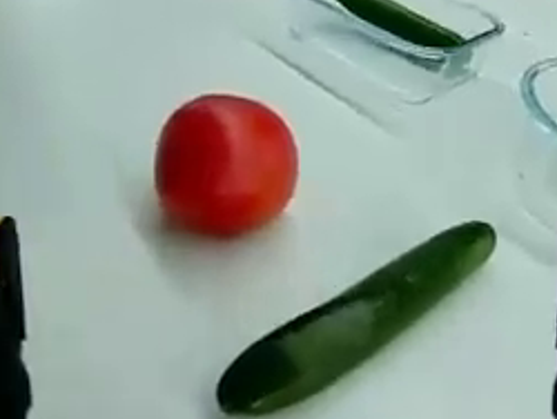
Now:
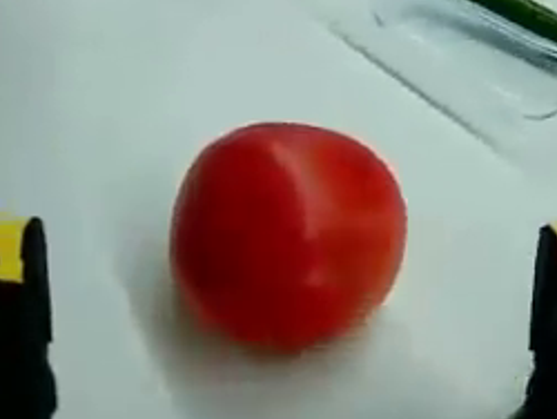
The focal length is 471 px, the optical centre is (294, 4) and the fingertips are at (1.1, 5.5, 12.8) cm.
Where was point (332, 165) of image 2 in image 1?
[253, 122]
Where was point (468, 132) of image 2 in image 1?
[362, 115]
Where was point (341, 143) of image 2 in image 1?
[260, 109]
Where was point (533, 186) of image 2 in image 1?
[411, 152]
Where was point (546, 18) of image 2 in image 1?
[425, 28]
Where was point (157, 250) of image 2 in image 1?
[143, 182]
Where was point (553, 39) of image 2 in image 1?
[426, 44]
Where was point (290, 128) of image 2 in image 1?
[228, 98]
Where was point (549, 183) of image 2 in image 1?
[424, 150]
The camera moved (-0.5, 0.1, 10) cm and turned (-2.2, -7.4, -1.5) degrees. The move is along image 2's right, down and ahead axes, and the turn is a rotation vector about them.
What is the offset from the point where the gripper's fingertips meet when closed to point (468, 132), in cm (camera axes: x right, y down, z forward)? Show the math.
Same point in image 1: (362, 115)
Lens distortion: too large to triangulate
Estimated depth ≈ 24.4 cm
Right of the camera ≈ 9.8 cm
Down from the camera ≈ 7.2 cm
From the fingertips = (right, down, depth) − fingertips = (9.8, 7.2, 24.4) − (1.1, 5.5, 12.8) = (8.7, 1.7, 11.6) cm
Between the fingers? no
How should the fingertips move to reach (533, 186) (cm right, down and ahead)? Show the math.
Same point in image 1: (411, 152)
Lens distortion: too large to triangulate
Estimated depth ≈ 20.3 cm
Right of the camera ≈ 12.1 cm
Down from the camera ≈ 9.2 cm
From the fingertips = (right, down, depth) − fingertips = (12.1, 9.2, 20.3) − (1.1, 5.5, 12.8) = (11.0, 3.7, 7.5) cm
Between the fingers? no
